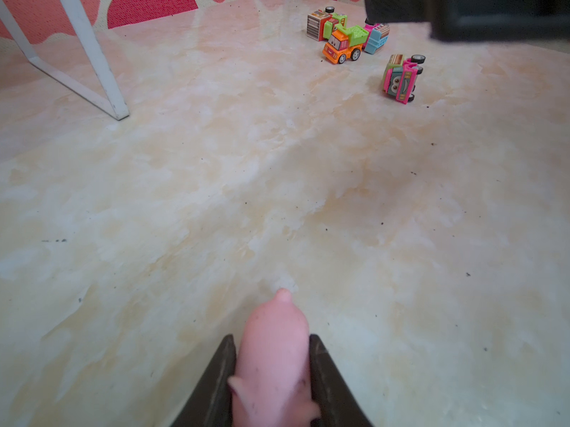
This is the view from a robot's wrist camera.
Seen from the camera, the table @ (118, 221) lies at a depth of 14 centimetres.
The camera's distance to the spot at pixel (222, 25) comes out to 39 centimetres.
The range from the camera to the spot at pixel (362, 76) is 29 centimetres.
Comparing how far the pink pig @ (272, 369) and the spot at pixel (293, 90) are from the camera, the farther is the spot at pixel (293, 90).
